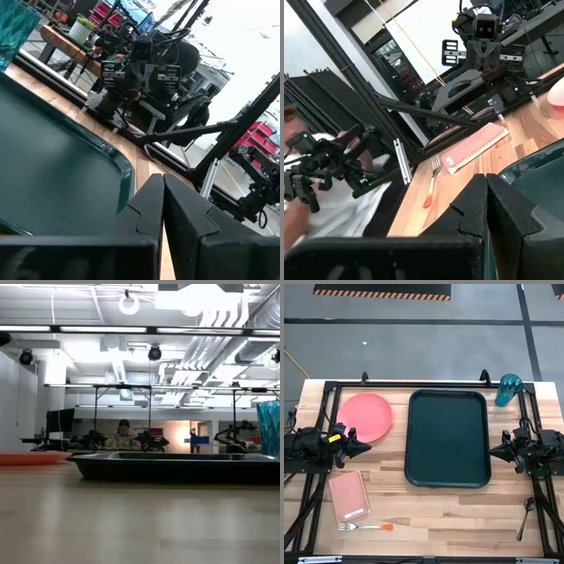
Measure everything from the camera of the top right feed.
For this image, determine the depth of the point at <458, 218>.
=> Approx. 0.07 meters.
Quick one: depth of the point at <435, 156>?
=> Approx. 0.82 meters.
Give me the range from the camera to the point at <423, 86>.
=> Approx. 3.48 meters.
Identify whichever of the point at <473, 134> and the point at <364, 22> lies farther from the camera.
=> The point at <364, 22>.
What's the range from the camera to the point at <381, 50>?
=> Approx. 3.39 meters.
Is the camera more than 8 meters away from the point at <392, 79>?
=> Nope.
Can you measure the point at <423, 86> to the point at <381, 50>?
=> Approx. 0.70 meters.
How long would a straight line from the point at <392, 79> to the point at <458, 218> be?
=> Approx. 3.57 meters.
